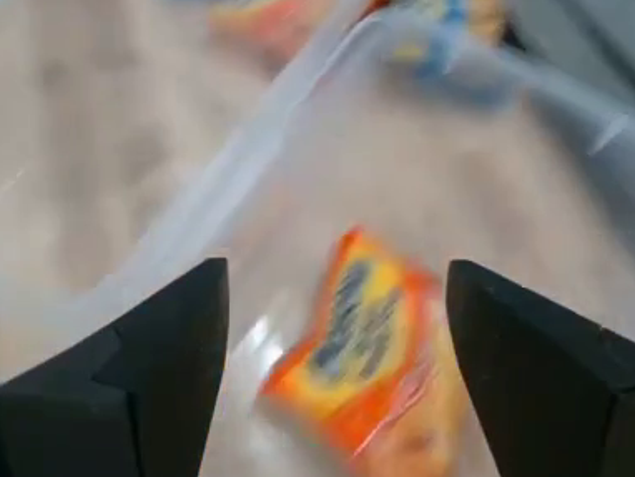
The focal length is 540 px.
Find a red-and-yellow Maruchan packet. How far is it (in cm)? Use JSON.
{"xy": [369, 384], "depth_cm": 28.6}
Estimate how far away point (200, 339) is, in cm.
8.3
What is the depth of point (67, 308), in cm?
33.0
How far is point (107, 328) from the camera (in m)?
0.074
